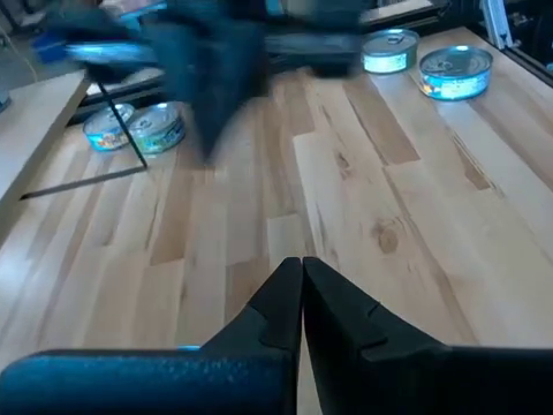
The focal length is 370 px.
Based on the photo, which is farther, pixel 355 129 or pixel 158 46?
pixel 355 129

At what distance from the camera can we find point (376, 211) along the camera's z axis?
1.210ft

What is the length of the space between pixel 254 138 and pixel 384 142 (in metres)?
0.173

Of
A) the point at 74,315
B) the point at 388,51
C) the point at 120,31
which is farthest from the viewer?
the point at 388,51

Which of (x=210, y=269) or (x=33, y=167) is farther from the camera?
(x=210, y=269)

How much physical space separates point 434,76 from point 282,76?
255 millimetres

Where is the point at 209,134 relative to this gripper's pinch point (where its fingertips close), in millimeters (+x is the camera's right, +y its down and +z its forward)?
(-45, -59, 91)

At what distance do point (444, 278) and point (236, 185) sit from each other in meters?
0.249

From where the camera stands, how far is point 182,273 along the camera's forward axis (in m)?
0.366

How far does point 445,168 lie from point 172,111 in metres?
0.385

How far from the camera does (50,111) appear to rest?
0.356 meters

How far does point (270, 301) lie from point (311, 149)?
0.404 m

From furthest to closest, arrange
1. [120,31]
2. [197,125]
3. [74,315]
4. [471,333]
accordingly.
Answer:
[74,315]
[471,333]
[120,31]
[197,125]

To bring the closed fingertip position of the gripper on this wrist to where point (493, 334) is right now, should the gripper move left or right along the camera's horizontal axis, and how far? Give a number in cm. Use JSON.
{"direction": "right", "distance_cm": 14.4}

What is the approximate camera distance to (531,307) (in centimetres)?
27.0

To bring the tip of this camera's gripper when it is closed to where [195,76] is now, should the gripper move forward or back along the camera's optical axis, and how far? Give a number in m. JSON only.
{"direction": "forward", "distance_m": 0.095}

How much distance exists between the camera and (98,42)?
0.224m

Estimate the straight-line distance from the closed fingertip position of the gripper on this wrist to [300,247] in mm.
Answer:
249

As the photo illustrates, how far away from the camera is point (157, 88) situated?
66.7 centimetres

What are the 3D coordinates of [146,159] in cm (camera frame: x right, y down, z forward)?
(-18.8, -6.9, 53.7)

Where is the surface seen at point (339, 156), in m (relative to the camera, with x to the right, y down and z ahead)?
(0.074, -0.061, 0.444)

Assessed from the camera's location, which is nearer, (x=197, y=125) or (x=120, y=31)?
(x=197, y=125)

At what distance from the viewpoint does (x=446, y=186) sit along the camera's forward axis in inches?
14.66

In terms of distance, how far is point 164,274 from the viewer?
37.0cm

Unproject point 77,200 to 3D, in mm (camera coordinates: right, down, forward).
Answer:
(-270, -10, 501)

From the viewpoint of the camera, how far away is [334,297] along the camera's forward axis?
7.8cm

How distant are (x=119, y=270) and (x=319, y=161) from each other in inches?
9.99
